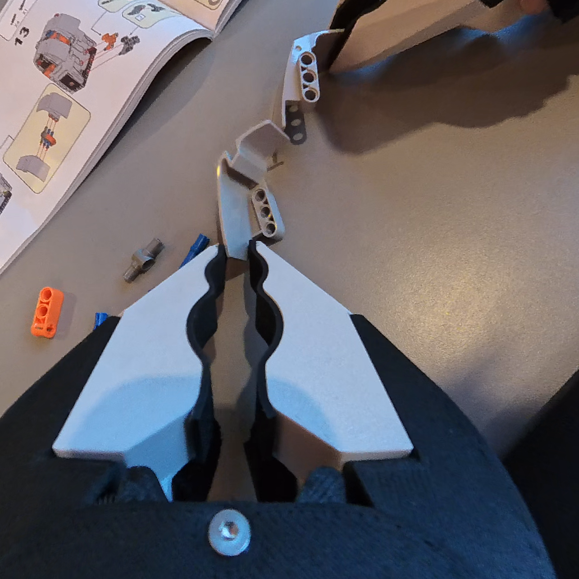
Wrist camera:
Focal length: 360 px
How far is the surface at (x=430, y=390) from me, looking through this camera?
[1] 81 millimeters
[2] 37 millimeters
1
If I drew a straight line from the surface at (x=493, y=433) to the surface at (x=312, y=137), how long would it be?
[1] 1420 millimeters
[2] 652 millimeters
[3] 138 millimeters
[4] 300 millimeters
3
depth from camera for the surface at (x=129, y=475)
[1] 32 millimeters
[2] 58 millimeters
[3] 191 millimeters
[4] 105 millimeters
2
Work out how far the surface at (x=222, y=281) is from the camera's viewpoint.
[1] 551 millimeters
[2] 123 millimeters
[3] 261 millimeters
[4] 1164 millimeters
2
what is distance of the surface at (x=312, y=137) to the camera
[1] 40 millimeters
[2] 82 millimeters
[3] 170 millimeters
3
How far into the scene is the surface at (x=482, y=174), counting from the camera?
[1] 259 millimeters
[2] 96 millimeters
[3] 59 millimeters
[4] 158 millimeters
4
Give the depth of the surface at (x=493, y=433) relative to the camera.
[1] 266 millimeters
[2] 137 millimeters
2
